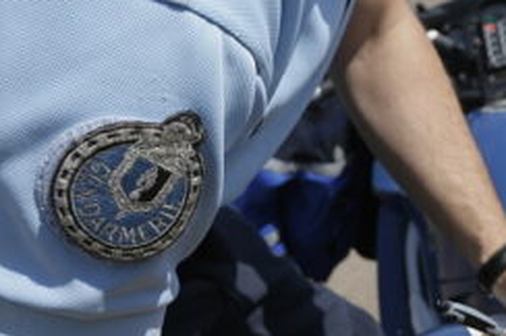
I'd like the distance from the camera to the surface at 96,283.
About 95.6 centimetres
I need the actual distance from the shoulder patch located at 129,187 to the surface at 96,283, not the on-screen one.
About 6.3 centimetres
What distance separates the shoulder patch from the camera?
About 95.0 centimetres
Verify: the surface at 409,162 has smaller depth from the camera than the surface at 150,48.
No
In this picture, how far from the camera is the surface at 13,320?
About 94.6 centimetres
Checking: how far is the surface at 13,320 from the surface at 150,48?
About 18.6 centimetres
